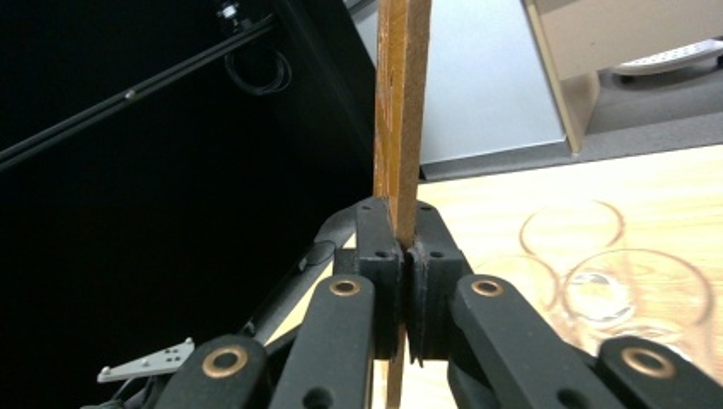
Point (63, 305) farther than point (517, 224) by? 62.9 centimeters
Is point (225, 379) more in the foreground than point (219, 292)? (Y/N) Y
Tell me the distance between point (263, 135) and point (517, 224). 133.5 centimeters
